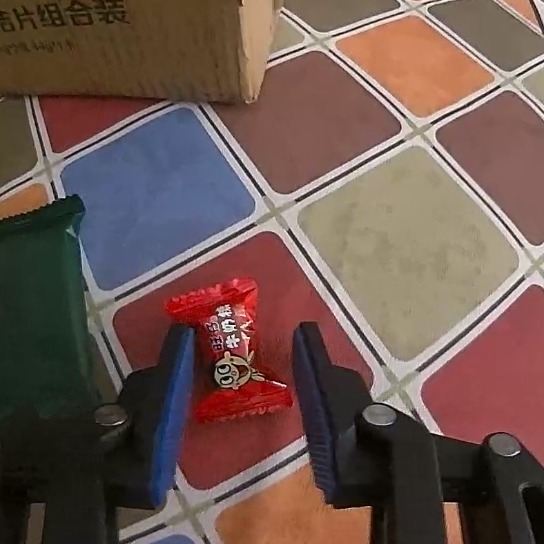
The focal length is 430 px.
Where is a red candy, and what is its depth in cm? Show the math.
Position in the image: (223, 313)
Edges: (210, 287), (246, 415)
Size in the image = √((246 - 210)² + (415 - 287)²) = 133 px
Physical size ≈ 3.9 cm
Depth = focal length · physical size / size in the image = 430 · 3.9 / 133 = 12.6 cm
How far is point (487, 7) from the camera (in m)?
0.224
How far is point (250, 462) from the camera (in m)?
0.112
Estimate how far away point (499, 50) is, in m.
0.200
